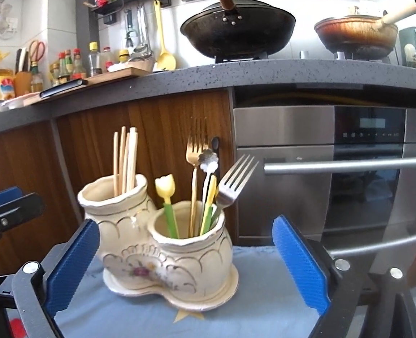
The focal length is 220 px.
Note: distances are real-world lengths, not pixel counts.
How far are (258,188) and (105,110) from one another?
38.0cm

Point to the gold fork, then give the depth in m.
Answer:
(194, 151), 0.280 m

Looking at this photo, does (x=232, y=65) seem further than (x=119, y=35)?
No

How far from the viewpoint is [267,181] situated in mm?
442

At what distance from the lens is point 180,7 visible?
2.700ft

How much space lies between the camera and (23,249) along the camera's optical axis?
1.251ft

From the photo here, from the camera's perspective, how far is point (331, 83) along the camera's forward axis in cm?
32.9

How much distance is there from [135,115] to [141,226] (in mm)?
297

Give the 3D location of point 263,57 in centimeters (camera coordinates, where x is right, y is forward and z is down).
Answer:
(16.5, 56.7, -31.6)

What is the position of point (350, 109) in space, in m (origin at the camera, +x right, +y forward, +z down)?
(0.281, 0.357, -0.111)

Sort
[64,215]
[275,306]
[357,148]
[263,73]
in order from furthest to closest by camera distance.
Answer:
[64,215] → [357,148] → [263,73] → [275,306]

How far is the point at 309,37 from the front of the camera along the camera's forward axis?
77.0 centimetres

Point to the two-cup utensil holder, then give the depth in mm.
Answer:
(166, 255), 203 mm

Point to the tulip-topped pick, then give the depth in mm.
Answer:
(166, 198), 245 mm

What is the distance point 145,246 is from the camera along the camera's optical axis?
0.217m

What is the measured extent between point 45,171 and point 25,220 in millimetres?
463

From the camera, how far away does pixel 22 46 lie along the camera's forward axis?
2.311 ft

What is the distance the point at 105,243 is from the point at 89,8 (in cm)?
117.7

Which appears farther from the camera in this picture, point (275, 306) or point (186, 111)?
point (186, 111)

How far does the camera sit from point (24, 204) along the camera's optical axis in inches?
4.79
